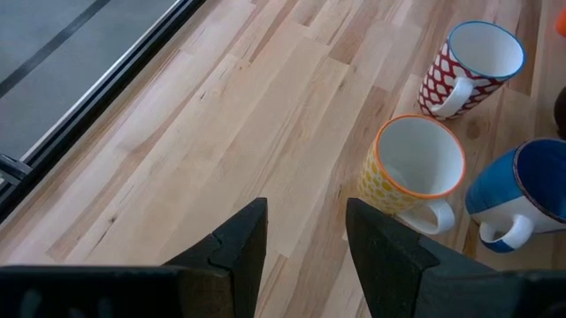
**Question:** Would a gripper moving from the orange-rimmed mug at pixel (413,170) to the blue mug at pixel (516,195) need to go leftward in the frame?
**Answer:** No

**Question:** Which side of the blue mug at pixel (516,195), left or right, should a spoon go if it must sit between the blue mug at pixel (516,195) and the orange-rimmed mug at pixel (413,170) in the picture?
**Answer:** Left

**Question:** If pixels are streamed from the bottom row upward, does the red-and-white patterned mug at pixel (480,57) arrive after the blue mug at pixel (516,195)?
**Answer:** Yes

